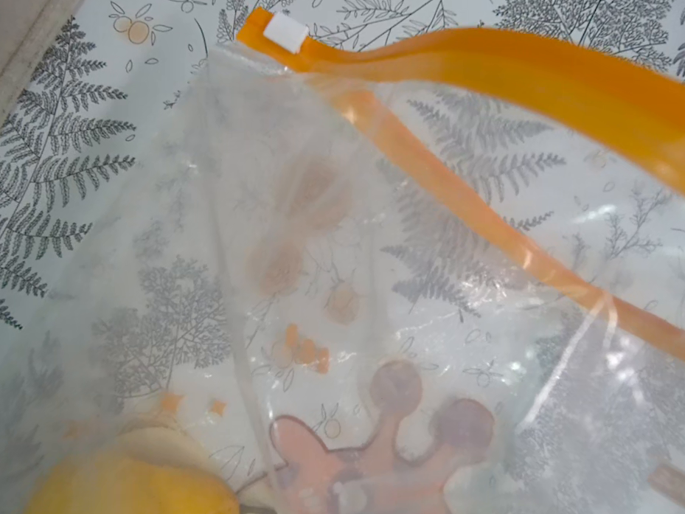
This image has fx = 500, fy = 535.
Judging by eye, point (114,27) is 0.276 m from the camera.
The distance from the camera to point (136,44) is 0.275 m.
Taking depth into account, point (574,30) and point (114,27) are 0.264 m apart.
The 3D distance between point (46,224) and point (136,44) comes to 0.104 m.
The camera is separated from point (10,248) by 0.251 m.
